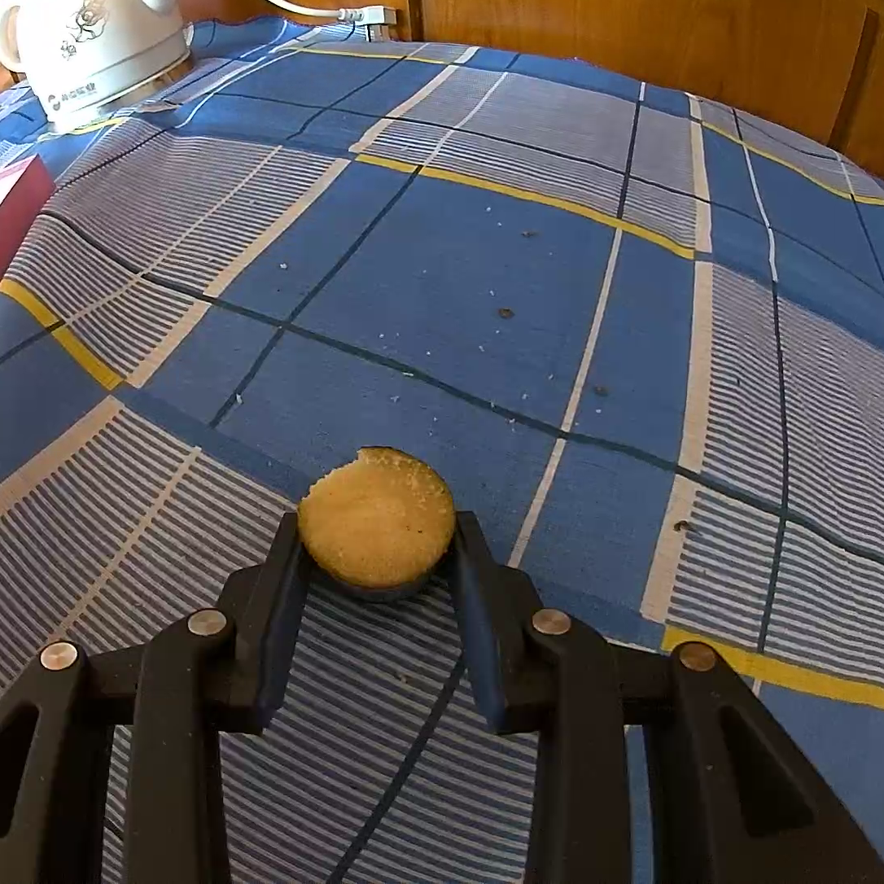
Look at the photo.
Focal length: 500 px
1. Wider than 2 centimeters? I mean the round tan biscuit-like disc at (376, 527).
yes
2. Find the distance between the round tan biscuit-like disc at (376, 527) and the camera.
10.5 centimeters
